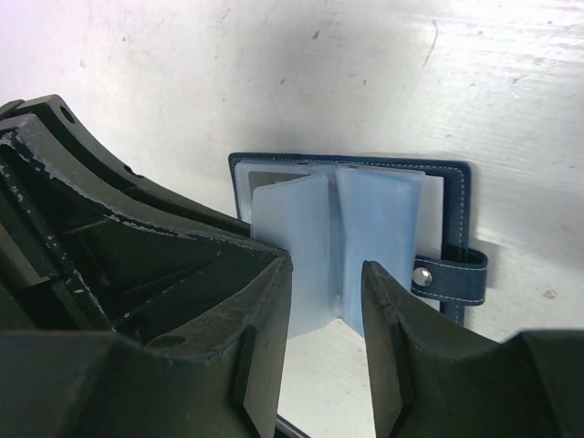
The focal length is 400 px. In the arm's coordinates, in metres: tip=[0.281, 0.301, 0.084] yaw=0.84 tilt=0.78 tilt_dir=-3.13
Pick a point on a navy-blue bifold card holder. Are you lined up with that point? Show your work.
Navy-blue bifold card holder: pixel (348, 210)
Spot straight below the gripper: (387, 226)
Gap right in the image ≈ -0.025 m
Gap up in the image ≈ 0.002 m
Image right, in the arm's axes = (cos(yaw), sin(yaw)) = (cos(0.84), sin(0.84)) = (0.667, 0.745)
Image up, in the arm's axes = (-sin(yaw), cos(yaw)) = (-0.745, 0.667)
Move = gap right * image right + gap up * image up = -0.025 * (0.667, 0.745) + 0.002 * (-0.745, 0.667) = (-0.018, -0.017) m
New position = tip + move = (0.281, 0.301) + (-0.018, -0.017) = (0.263, 0.284) m
Distance to move = sqrt((-0.018)^2 + (-0.017)^2) = 0.025 m
Lined up (within 0.02 m)? 0.025 >= 0.02, so no
